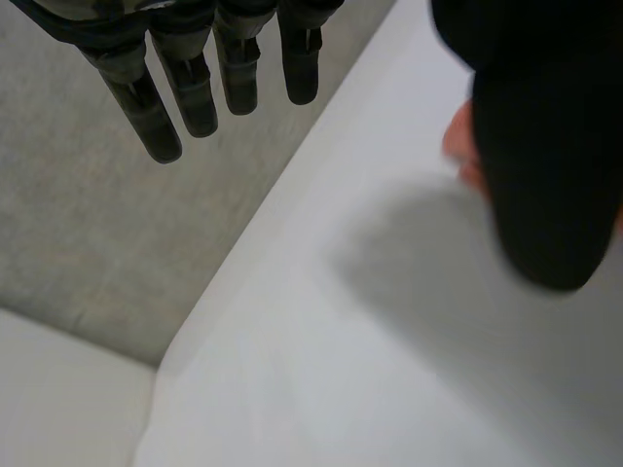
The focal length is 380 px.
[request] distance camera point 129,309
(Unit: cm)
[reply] 57.5 cm.
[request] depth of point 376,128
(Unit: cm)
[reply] The depth is 35.7 cm.
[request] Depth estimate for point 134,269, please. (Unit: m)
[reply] About 0.563 m.
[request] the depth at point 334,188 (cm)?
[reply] Roughly 36.1 cm from the viewpoint.
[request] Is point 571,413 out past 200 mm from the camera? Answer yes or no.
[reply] no
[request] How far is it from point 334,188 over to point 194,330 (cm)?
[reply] Approximately 29.2 cm.
